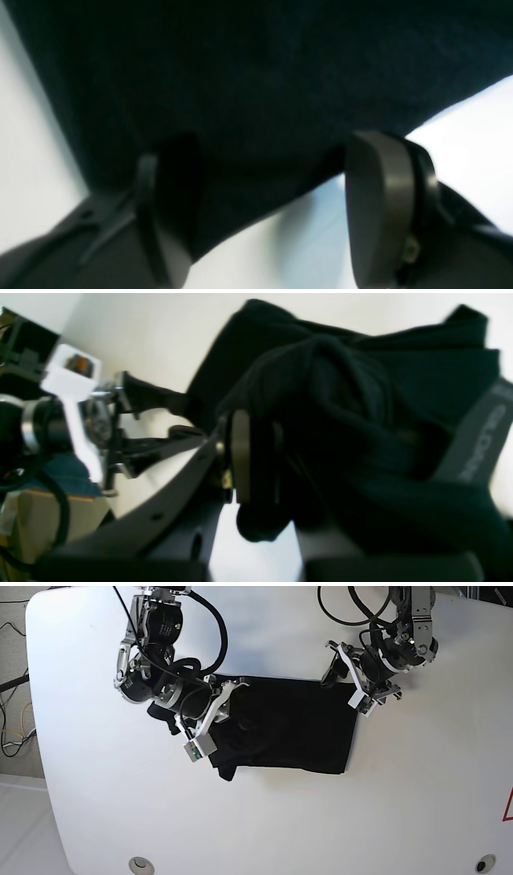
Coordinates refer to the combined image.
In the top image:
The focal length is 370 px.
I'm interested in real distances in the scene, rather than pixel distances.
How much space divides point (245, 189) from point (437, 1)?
9.3 centimetres

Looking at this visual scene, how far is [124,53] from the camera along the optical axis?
0.381 feet

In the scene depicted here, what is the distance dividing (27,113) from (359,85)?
0.338ft

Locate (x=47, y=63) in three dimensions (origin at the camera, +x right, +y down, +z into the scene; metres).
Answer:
(-0.061, -0.023, 0.115)

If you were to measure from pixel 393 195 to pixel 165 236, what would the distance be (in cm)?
5.3

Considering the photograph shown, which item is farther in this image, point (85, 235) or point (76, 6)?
point (76, 6)

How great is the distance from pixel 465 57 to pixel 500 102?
0.88 inches

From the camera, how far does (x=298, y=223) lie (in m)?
0.111

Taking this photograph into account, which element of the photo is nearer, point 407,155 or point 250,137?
point 407,155

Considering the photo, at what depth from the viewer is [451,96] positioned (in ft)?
0.400

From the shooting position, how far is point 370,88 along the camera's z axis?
0.394 feet

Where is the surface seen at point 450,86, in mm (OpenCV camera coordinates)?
(66, -20, 122)

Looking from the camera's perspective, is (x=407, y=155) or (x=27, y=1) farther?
(x=27, y=1)

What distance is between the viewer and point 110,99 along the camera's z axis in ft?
0.371

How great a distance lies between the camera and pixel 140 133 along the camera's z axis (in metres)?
0.112

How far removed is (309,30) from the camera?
12.3 cm

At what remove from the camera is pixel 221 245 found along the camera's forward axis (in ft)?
0.360

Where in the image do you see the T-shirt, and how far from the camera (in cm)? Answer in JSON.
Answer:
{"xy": [261, 66], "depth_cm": 11.9}
